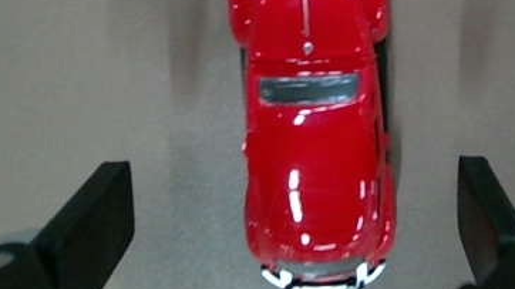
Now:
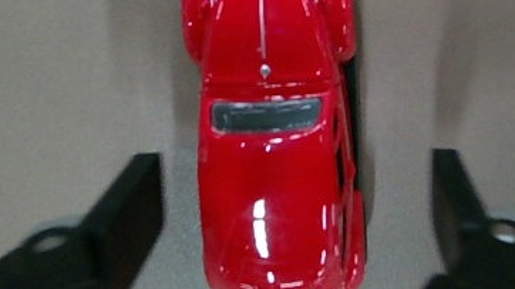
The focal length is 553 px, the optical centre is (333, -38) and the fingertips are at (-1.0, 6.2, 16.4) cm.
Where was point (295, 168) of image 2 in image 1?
[335, 137]
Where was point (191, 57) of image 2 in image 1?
[234, 37]
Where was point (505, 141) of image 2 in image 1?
out of view
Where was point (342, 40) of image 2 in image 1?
[376, 21]
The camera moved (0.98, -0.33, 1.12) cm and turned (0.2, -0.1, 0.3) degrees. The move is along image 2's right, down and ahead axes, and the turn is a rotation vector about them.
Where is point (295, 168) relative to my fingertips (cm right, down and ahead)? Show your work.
In image 1: (335, 137)
Lens distortion: small
Corrected for the turn = (335, 137) rotated by (-0.2, 0.1, -0.3) degrees = (337, 139)
Shift in x = 337 - 295 = 42 px
Pixels from centre = 337 - 333 = 4 px
Depth = (focal length · move right - pixels from centre · move ahead) / shift = (553 · 0.98 - 4 · 1.12) / 42 = (541.94 - 4.48) / 42 = 537.46 / 42 = 12.8 cm
Right of the camera = (x - centre x) · depth / focal length = (295 - 333) · 12.8 / 553 = -0.9 cm
Down from the camera = (y - centre y) · depth / focal length = (168 - (-38)) · 12.8 / 553 = 4.8 cm
Offset = (right, down, depth) - fingertips = (-0.9, 4.8, 12.8) - (-1.0, 6.2, 16.4) = (0.1, -1.4, -3.6) cm
Is that point where the fingertips would close? maybe
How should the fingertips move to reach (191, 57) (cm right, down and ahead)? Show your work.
In image 1: (234, 37)
Lens distortion: small
Corrected for the turn = (234, 37) rotated by (-0.2, 0.1, -0.3) degrees = (235, 39)
Shift in x = 235 - 191 = 44 px
Pixels from centre = 235 - 333 = -98 px
Depth = (focal length · move right - pixels from centre · move ahead) / shift = (553 · 0.98 - (-98) · 1.12) / 44 = (541.94 - (-109.76)) / 44 = 651.7 / 44 = 14.8 cm
Right of the camera = (x - centre x) · depth / focal length = (191 - 333) · 14.8 / 553 = -3.8 cm
Down from the camera = (y - centre y) · depth / focal length = (57 - (-38)) · 14.8 / 553 = 2.5 cm
Offset = (right, down, depth) - fingertips = (-3.8, 2.5, 14.8) - (-1.0, 6.2, 16.4) = (-2.8, -3.7, -1.6) cm
Is that point where the fingertips would close? no
